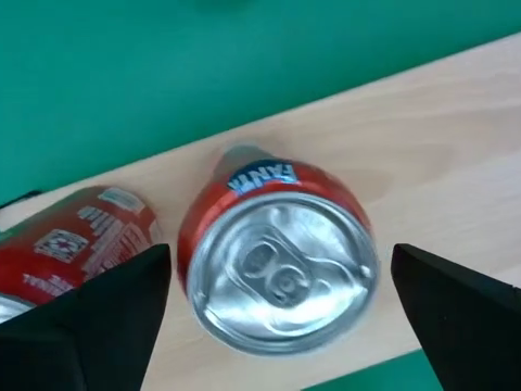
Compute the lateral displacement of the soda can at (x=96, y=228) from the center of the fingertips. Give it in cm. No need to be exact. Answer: 7 left
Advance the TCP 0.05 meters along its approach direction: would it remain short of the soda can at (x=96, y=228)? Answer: no
